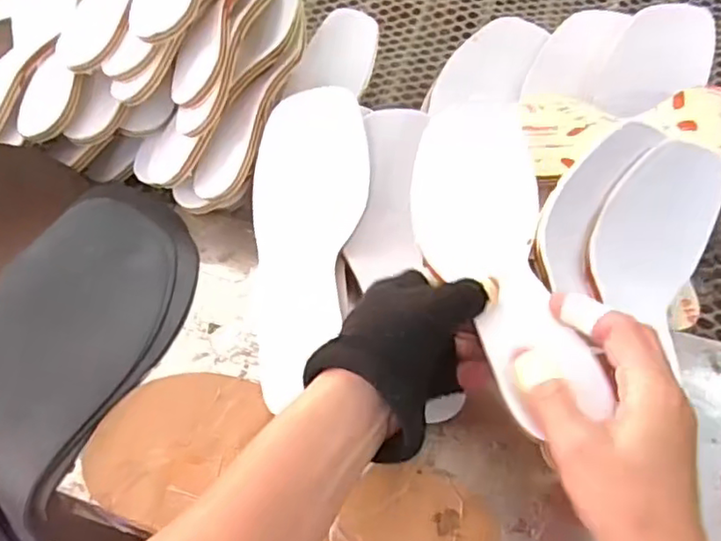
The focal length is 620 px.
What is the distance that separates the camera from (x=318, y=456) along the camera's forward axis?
284 mm

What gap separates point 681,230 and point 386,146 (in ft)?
0.694

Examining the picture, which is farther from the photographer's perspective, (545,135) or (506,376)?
(545,135)

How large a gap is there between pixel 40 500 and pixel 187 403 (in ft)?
0.348

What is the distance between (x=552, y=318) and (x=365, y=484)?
0.147m

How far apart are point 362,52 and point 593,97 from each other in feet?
0.682

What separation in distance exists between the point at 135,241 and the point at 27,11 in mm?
273

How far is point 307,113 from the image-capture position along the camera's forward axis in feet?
1.462

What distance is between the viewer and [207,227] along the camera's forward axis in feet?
1.605

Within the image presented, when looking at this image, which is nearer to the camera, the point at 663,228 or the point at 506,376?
the point at 506,376

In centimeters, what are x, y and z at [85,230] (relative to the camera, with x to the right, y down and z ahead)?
(-20.4, -3.0, 44.5)

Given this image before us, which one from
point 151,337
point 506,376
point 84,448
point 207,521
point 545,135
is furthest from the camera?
point 545,135

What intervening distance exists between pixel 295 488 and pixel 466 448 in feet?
0.484

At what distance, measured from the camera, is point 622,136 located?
433 millimetres

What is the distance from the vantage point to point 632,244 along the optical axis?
1.405 feet

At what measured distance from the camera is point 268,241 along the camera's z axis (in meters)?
0.437

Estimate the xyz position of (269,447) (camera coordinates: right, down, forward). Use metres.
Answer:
(-0.042, 0.081, 0.279)

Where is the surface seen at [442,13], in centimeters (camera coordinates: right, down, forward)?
(8.7, -27.6, 68.7)

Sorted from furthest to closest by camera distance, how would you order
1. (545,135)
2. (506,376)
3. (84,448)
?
(545,135)
(84,448)
(506,376)

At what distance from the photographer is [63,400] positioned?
39.0 centimetres

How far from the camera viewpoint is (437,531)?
35.7 cm

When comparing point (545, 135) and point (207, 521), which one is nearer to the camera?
point (207, 521)

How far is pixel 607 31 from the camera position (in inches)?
22.02
